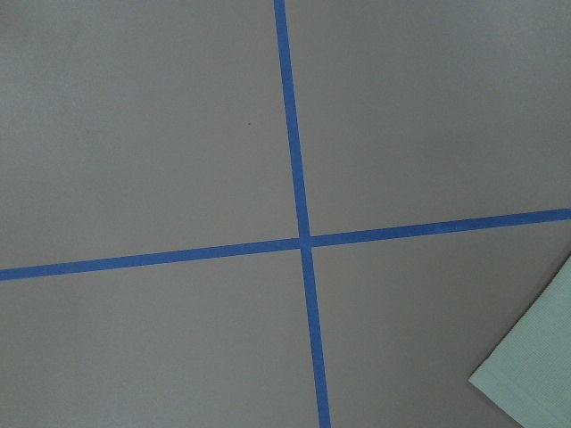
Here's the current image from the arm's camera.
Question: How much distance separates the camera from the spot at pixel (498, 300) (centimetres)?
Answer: Its depth is about 35.9 centimetres.

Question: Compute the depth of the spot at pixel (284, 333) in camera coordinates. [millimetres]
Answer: Roughly 366 millimetres.

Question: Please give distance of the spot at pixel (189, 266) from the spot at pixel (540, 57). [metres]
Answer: I'd say 0.364 metres.

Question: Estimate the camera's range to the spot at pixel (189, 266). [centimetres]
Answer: 37.3 centimetres, roughly.

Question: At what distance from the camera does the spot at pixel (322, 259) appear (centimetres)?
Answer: I'd estimate 36.8 centimetres.

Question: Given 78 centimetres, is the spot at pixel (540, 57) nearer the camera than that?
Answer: Yes.

